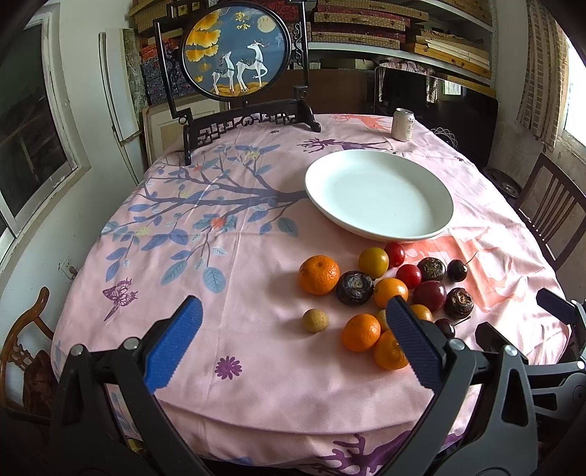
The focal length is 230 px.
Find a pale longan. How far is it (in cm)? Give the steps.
Position in the image: (315, 320)
Edges: (301, 324), (328, 316)
Span in pixels = sqrt((328 - 301)^2 + (324 - 316)^2) = 28 px
Actual span ≈ 2.7 cm
Depth = focal length * actual span / span in pixels = 230 * 2.7 / 28 = 22.2 cm
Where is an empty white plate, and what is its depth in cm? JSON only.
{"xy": [378, 194], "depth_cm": 36.1}
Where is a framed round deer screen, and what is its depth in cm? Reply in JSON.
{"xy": [234, 55], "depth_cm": 43.3}
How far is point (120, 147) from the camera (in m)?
1.049
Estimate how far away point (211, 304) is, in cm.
23.7
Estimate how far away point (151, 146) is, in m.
1.252
